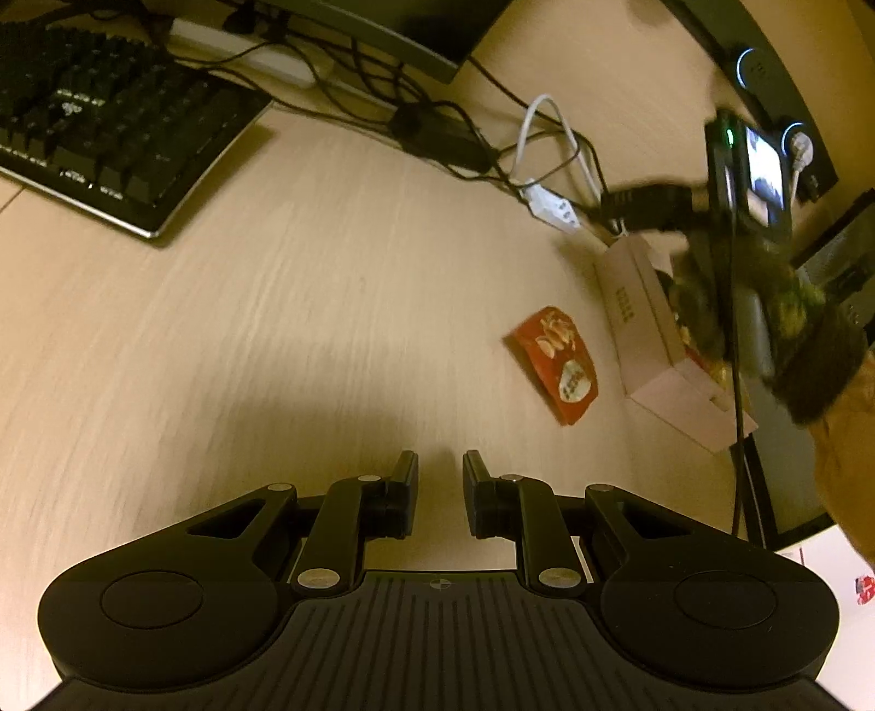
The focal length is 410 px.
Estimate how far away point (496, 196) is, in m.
0.387
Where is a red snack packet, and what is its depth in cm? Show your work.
Pixel: (555, 363)
Edge pixels: (534, 314), (587, 408)
Size in pixels = sqrt((587 - 534)**2 + (408 - 314)**2) = 108 px
Real size ~ 7.3 cm
Depth = focal length * real size / size in pixels = 410 * 7.3 / 108 = 27.7 cm
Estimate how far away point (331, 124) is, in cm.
29.1
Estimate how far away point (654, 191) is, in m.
0.231
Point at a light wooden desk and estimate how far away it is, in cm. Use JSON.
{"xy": [305, 306], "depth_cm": 18.9}
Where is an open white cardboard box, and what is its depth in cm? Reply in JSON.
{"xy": [650, 333], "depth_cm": 32.8}
